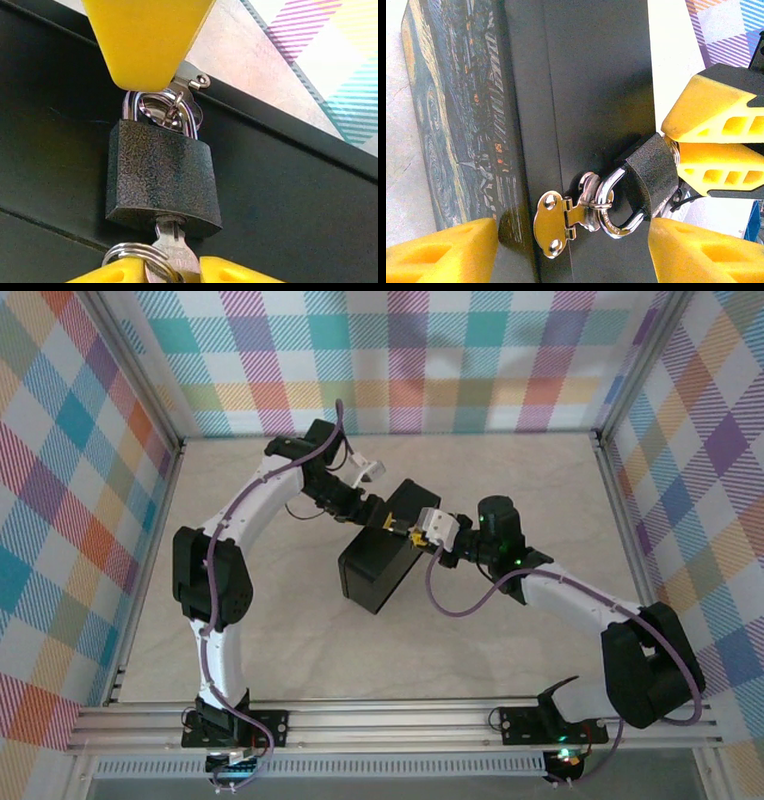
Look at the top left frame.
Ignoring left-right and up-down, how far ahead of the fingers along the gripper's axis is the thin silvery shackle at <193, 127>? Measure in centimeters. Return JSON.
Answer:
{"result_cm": 4.6}
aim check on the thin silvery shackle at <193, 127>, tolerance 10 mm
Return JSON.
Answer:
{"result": false}
